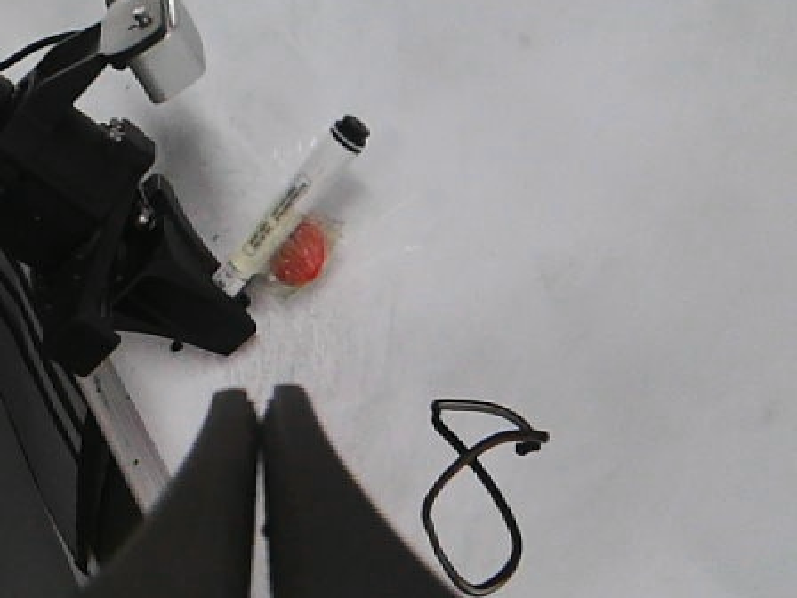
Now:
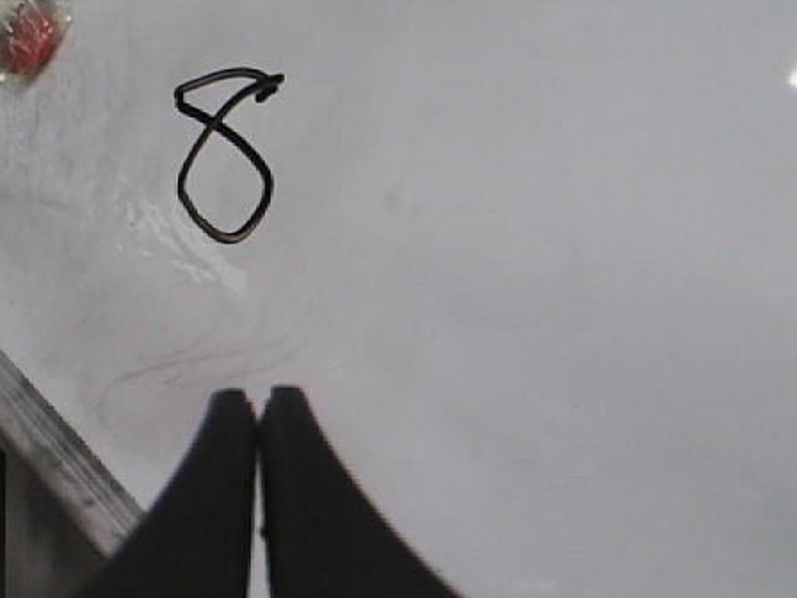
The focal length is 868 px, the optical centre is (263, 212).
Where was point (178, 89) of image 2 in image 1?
[435, 403]
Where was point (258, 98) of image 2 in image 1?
[519, 449]
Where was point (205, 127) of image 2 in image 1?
[459, 456]
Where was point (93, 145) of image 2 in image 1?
[343, 426]
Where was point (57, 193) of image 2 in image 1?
hidden
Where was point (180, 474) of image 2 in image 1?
on the gripper
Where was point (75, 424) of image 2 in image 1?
out of view
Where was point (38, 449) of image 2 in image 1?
out of view
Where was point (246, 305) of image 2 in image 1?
out of view
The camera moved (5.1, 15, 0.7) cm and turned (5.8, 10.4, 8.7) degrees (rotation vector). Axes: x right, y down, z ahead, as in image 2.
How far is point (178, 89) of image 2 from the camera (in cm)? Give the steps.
In image 1: (435, 403)
Lens distortion: small
Without the rotation = (435, 403) rotated by (-5.8, -10.4, -8.7) degrees = (312, 475)
Disparity in y = 475 − 89 = 386 px
Pixels from centre = 475 − 212 = 263 px
Depth = (focal length × move down − pixels from centre × move ahead) ÷ disparity = (868 × 15 − 263 × 0.7) ÷ 386 = (13020 − 184.1) ÷ 386 = 12835.9 ÷ 386 = 33.3 cm
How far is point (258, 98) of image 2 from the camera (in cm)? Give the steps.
In image 1: (519, 449)
Lens distortion: small
Without the rotation = (519, 449) rotated by (-5.8, -10.4, -8.7) degrees = (399, 505)
Disparity in y = 505 − 98 = 407 px
Pixels from centre = 505 − 212 = 293 px
Depth = (focal length × move down − pixels from centre × move ahead) ÷ disparity = (868 × 15 − 293 × 0.7) ÷ 407 = (13020 − 205.1) ÷ 407 = 12814.9 ÷ 407 = 31.5 cm
